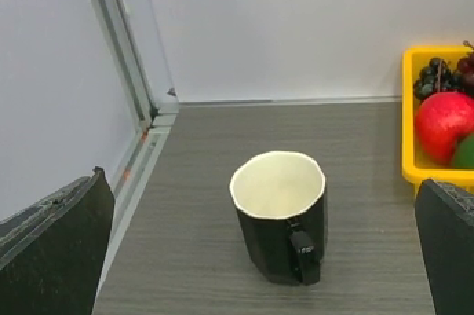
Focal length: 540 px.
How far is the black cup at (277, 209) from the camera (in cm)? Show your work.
True size: about 12.1 cm
Endpoints: (277, 151), (277, 282)
Size in pixels = 282 - 151 = 131 px
Depth = focal length * true size / size in pixels = 540 * 12.1 / 131 = 49.9 cm
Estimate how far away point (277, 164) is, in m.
0.501
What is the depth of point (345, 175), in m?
0.624
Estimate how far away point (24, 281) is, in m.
0.095
